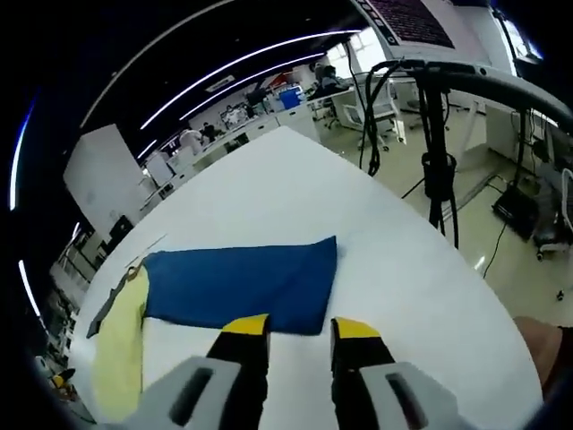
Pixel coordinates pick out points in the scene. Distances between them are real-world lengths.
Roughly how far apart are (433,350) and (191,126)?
665.2 centimetres

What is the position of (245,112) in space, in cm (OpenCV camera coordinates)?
(-154.6, -348.6, 474.3)

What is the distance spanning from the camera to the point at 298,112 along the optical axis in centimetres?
190.9

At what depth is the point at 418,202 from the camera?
3.691ft

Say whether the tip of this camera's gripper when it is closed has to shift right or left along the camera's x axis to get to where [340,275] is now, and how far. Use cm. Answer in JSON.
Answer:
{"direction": "right", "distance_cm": 2.7}

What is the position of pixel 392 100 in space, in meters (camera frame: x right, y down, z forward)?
(1.119, -1.504, 1.638)

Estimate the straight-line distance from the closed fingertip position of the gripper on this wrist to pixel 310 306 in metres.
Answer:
0.02

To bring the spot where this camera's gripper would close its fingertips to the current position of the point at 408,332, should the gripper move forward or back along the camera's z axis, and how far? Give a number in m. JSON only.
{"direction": "back", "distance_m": 0.029}

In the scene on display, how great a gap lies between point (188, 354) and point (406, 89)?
3143 mm

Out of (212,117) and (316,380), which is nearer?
(316,380)

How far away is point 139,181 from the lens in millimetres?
2371

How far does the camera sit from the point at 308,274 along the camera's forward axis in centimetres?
17.1

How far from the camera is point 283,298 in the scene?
0.534 ft

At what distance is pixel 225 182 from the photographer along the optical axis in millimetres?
543

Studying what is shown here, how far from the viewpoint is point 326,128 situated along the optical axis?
3351 millimetres

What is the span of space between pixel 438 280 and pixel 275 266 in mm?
157

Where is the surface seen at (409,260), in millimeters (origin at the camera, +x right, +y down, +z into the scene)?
(95, 27, 138)

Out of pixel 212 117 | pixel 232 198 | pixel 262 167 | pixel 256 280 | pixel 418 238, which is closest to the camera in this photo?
pixel 418 238

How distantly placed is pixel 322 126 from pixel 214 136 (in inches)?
120.18

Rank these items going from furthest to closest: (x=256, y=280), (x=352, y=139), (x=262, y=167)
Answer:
(x=352, y=139), (x=262, y=167), (x=256, y=280)

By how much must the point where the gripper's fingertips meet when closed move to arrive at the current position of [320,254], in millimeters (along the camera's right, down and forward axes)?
(12, -30, 55)

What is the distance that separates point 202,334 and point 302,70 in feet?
21.00

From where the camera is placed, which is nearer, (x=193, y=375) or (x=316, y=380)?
(x=193, y=375)

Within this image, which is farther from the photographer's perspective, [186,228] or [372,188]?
[186,228]

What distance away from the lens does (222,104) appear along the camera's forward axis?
465.5cm

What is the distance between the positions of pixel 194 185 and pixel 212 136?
4837 millimetres

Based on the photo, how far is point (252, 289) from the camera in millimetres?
185
